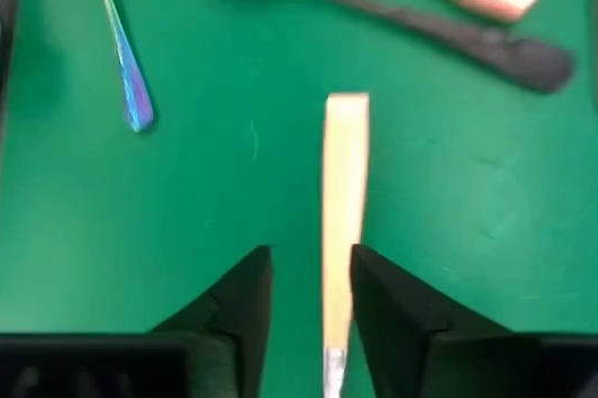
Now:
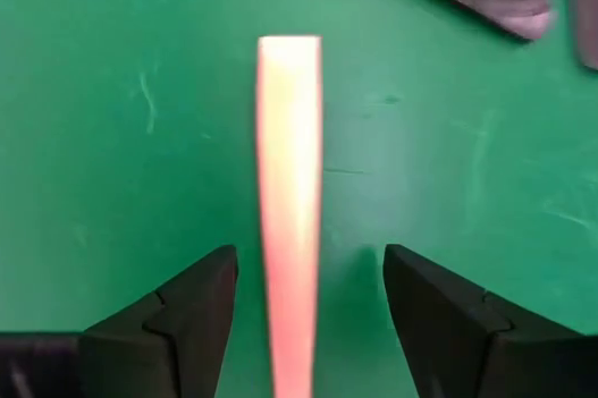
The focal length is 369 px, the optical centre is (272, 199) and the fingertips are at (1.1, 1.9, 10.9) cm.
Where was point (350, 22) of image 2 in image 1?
[403, 81]
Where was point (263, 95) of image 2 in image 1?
[327, 138]
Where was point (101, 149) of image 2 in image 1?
[224, 172]
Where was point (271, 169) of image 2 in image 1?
[328, 193]
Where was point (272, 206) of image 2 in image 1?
[328, 221]
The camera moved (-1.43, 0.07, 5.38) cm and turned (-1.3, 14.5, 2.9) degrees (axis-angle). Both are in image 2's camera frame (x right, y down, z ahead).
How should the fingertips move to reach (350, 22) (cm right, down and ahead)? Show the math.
In image 1: (403, 81)
Lens distortion: small
Corrected for the turn = (403, 81) rotated by (1.3, -14.5, -2.9) degrees = (299, 74)
Disparity in y = 74 - 22 = 52 px
Pixels from centre = 74 - 199 = -125 px
Depth = (focal length * move down - pixels from centre * move ahead) / disparity = (369 * 0.07 - (-125) * 5.38) / 52 = (25.83 - (-672.5)) / 52 = 698.33 / 52 = 13.4 cm
Right of the camera = (x - centre x) * depth / focal length = (350 - 272) * 13.4 / 369 = 2.8 cm
Down from the camera = (y - centre y) * depth / focal length = (22 - 199) * 13.4 / 369 = -6.4 cm
From the fingertips = (right, down, depth) - fingertips = (2.8, -6.4, 13.4) - (1.1, 1.9, 10.9) = (1.7, -8.3, 2.5) cm
Would closing now pinch that exact spot? no
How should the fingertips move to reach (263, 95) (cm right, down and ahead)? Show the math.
In image 1: (327, 138)
Lens distortion: small
Corrected for the turn = (327, 138) rotated by (1.3, -14.5, -2.9) degrees = (230, 129)
Disparity in y = 129 - 95 = 34 px
Pixels from centre = 129 - 199 = -70 px
Depth = (focal length * move down - pixels from centre * move ahead) / disparity = (369 * 0.07 - (-70) * 5.38) / 34 = (25.83 - (-376.6)) / 34 = 402.43 / 34 = 11.8 cm
Right of the camera = (x - centre x) * depth / focal length = (263 - 272) * 11.8 / 369 = -0.3 cm
Down from the camera = (y - centre y) * depth / focal length = (95 - 199) * 11.8 / 369 = -3.3 cm
From the fingertips = (right, down, depth) - fingertips = (-0.3, -3.3, 11.8) - (1.1, 1.9, 10.9) = (-1.4, -5.2, 0.9) cm
Would closing now pinch that exact spot? no
